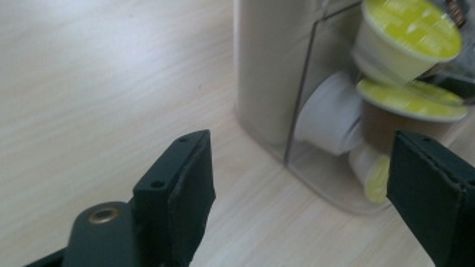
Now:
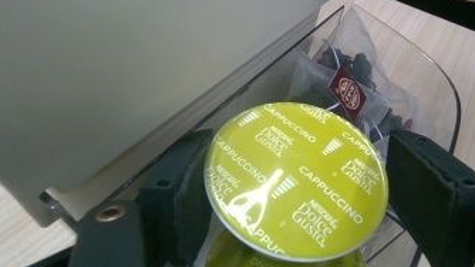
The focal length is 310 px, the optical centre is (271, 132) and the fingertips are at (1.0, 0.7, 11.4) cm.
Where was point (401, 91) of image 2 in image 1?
out of view
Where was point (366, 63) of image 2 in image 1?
[466, 4]
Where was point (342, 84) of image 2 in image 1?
[451, 6]
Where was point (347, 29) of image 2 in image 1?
out of view
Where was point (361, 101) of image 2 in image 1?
[463, 22]
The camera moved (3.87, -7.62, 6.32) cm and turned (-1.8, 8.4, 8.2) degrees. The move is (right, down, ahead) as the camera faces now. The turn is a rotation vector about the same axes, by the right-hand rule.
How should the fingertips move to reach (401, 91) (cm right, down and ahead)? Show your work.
Same point in image 1: out of view, so can't triangulate
Estimated depth ≈ 16.3 cm
Right of the camera = (x − centre x) × depth / focal length = (401 − 271) × 16.3 / 310 = 6.8 cm
Down from the camera = (y − centre y) × depth / focal length = (91 − 132) × 16.3 / 310 = -2.2 cm
Offset = (right, down, depth) − fingertips = (6.8, -2.2, 16.3) − (1.0, 0.7, 11.4) = (5.8, -2.9, 4.9) cm
Between the fingers? no
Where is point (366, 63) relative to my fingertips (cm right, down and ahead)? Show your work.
Same point in image 1: (466, 4)
Lens distortion: small
Without the rotation = (466, 4) rotated by (1.8, -8.4, -8.2) degrees = (391, -20)
Disparity in y = -20 − 63 = -83 px
Pixels from centre = -20 − 132 = -152 px
Depth = (focal length × move down − pixels from centre × move ahead) / disparity = (310 × (-7.62) − (-152) × 6.32) / (-83) = (-2362.2 − (-960.64)) / (-83) = -1401.56 / (-83) = 16.9 cm
Right of the camera = (x − centre x) × depth / focal length = (366 − 271) × 16.9 / 310 = 5.2 cm
Down from the camera = (y − centre y) × depth / focal length = (63 − 132) × 16.9 / 310 = -3.8 cm
Offset = (right, down, depth) − fingertips = (5.2, -3.8, 16.9) − (1.0, 0.7, 11.4) = (4.2, -4.5, 5.5) cm
Between the fingers? no
